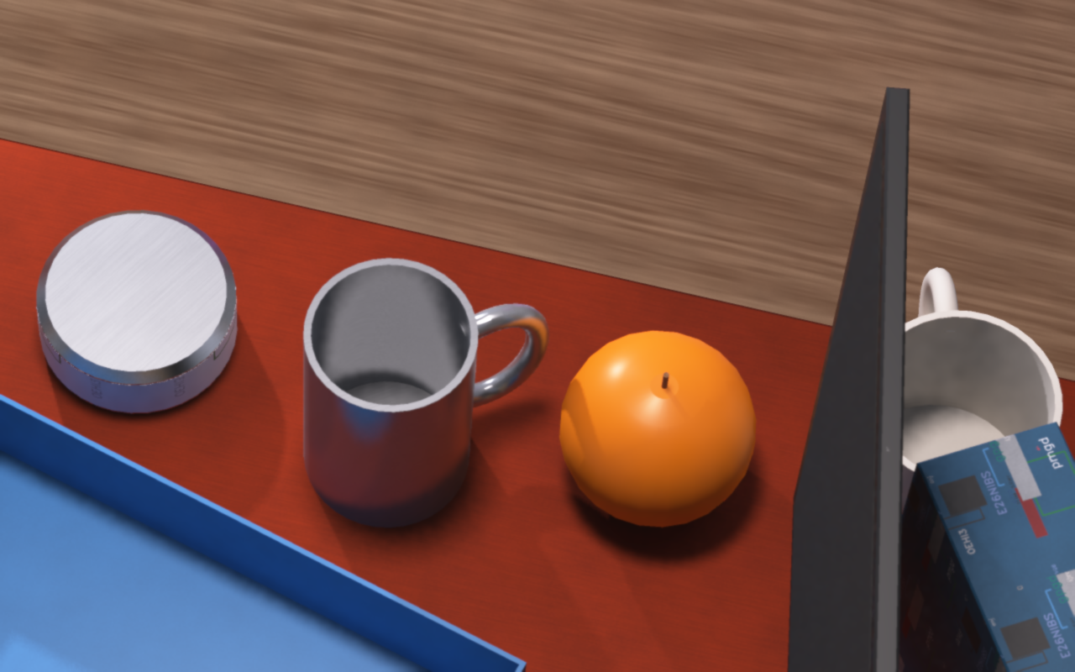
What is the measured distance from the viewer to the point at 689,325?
185.4 cm

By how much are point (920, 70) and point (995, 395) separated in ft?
3.282

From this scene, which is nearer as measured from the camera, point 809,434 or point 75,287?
point 809,434

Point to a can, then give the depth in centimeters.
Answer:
[137,311], 180.4 centimeters

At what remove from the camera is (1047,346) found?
2696mm

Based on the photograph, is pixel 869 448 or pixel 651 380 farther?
pixel 651 380

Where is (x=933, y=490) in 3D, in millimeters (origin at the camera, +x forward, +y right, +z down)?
(1589, 148, 58)

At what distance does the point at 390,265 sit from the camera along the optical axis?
1740 millimetres

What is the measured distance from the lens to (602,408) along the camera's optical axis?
1.754 meters

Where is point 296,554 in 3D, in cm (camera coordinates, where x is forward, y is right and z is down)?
(173.8, -9.8, 9.0)

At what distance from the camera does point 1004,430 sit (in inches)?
71.92

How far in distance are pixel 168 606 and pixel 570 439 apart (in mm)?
182

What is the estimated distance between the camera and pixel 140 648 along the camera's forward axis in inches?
69.47

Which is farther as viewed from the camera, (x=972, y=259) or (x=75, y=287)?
(x=972, y=259)

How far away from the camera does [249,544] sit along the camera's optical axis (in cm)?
175.3

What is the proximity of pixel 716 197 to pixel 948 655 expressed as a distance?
3.715 feet

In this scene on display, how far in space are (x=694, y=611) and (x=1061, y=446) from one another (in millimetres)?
241

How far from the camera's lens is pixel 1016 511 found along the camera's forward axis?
1.587 m
